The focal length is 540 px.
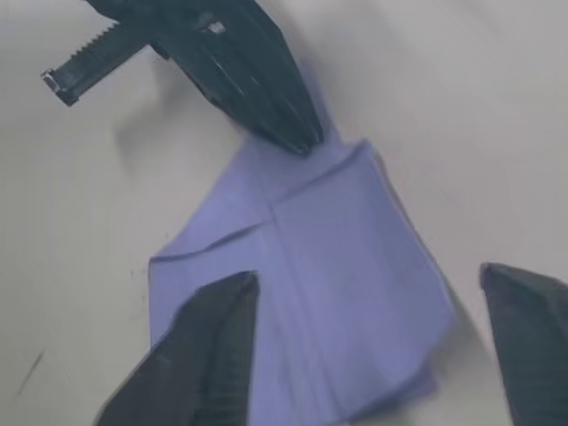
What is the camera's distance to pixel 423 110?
18.2 centimetres

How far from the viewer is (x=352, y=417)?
0.137m

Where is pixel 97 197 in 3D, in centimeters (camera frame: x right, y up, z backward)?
(-7.4, 0.6, -22.1)

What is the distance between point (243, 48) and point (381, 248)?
8.2cm

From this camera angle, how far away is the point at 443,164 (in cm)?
16.8

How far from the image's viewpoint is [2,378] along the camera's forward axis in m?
0.188

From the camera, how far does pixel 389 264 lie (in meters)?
0.155

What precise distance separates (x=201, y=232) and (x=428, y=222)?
7.7 centimetres

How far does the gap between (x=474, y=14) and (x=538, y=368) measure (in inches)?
6.41

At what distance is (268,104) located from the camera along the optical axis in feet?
0.607

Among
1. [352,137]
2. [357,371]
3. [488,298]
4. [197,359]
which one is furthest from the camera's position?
[352,137]

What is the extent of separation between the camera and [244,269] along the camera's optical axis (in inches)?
6.80

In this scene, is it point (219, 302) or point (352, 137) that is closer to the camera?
point (219, 302)

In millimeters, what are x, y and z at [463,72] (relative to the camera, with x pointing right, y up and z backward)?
(63, 49, -185)

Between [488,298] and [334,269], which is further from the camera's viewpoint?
[334,269]

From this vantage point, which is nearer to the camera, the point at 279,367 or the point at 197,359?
the point at 197,359

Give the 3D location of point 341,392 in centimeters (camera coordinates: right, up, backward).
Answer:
(1.5, -4.7, -14.0)

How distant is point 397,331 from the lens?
0.143 meters

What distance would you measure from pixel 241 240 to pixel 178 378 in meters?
0.114

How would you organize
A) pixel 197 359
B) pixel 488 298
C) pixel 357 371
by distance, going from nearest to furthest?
pixel 197 359 < pixel 488 298 < pixel 357 371

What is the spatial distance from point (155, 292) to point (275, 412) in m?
0.062

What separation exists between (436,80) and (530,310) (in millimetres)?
127

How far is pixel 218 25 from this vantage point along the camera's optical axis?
18.5 cm
